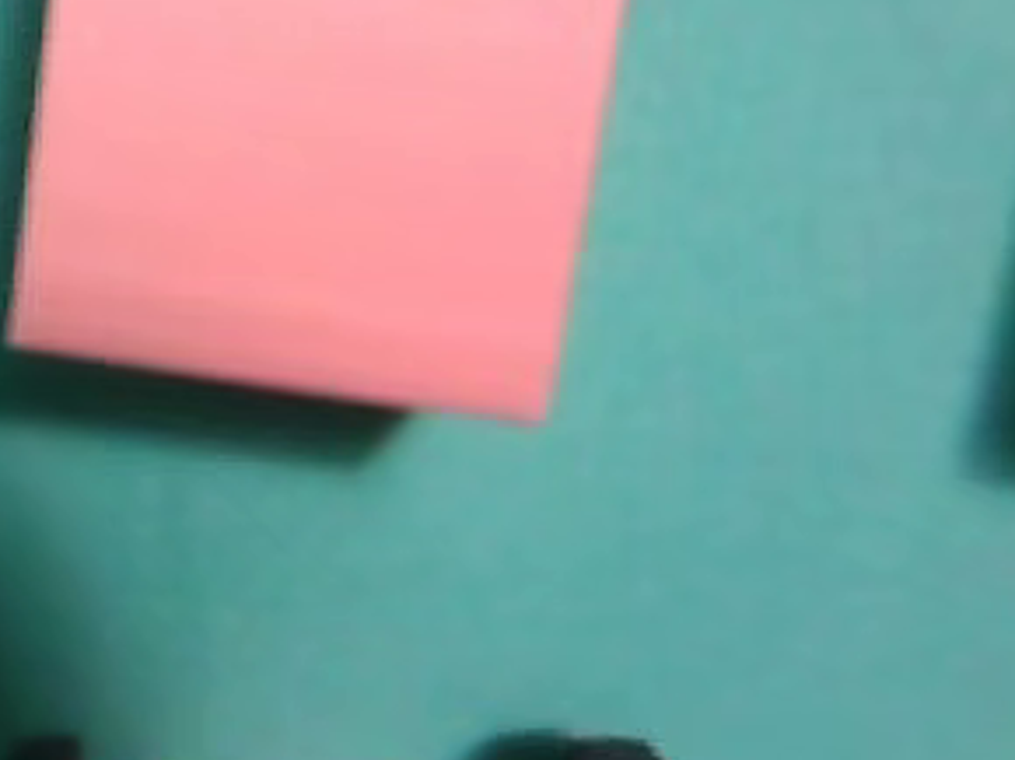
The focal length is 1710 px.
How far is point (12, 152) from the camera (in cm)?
11.9
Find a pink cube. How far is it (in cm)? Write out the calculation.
Location: (334, 43)
Endpoints: (43, 64), (593, 151)
Apparent size = √((593 − 43)² + (151 − 64)²) = 557 px
True size ≈ 2.9 cm
Distance from the camera = focal length × true size / apparent size = 1710 × 2.9 / 557 = 8.9 cm
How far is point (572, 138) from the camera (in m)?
0.09
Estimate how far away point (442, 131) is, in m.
0.09
